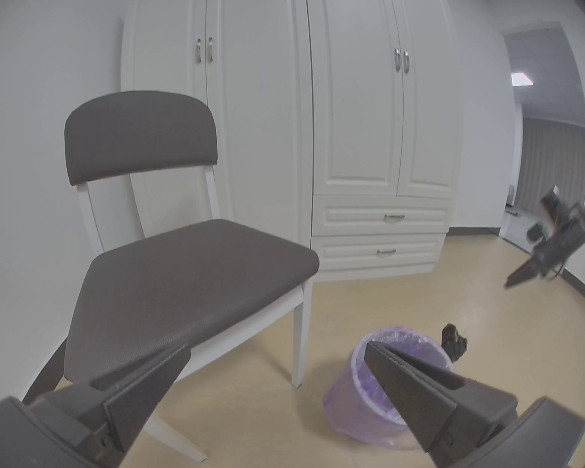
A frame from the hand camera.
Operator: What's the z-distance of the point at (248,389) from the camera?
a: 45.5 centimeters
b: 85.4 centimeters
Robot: a
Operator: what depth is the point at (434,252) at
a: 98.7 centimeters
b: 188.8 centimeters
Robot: a
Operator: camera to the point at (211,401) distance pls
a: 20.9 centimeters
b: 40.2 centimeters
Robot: b
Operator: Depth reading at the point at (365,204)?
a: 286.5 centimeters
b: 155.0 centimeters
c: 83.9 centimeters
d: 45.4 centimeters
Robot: c
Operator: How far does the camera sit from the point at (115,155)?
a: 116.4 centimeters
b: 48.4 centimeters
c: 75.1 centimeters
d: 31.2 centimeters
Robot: d
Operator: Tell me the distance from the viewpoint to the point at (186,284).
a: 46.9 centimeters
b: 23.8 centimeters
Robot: b
